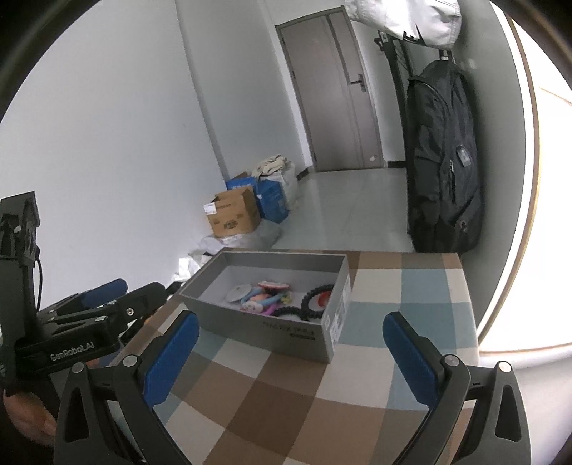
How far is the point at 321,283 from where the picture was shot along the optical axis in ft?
0.875

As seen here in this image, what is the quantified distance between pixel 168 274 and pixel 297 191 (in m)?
1.148

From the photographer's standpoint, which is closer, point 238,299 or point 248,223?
point 238,299

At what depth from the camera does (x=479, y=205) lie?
31.5 cm

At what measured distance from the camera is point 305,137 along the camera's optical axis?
2343 millimetres

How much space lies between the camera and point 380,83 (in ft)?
5.375

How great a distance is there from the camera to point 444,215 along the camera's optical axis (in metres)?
0.362

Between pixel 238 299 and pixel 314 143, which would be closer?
pixel 238 299

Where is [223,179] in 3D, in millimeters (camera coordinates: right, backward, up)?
(-473, -1426, 480)

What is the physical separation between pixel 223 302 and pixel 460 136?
49.2 cm

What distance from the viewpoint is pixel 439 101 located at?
0.256 m

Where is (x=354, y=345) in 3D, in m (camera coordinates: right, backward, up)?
(0.063, -0.202, -0.097)

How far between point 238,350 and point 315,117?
2540 mm

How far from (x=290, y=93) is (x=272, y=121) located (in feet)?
1.933

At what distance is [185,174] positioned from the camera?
1.117 metres

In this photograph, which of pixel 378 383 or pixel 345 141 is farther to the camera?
pixel 345 141

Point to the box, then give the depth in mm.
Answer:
[272, 322], 184 mm

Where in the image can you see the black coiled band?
(315, 302)

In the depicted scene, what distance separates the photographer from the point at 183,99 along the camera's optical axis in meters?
0.990
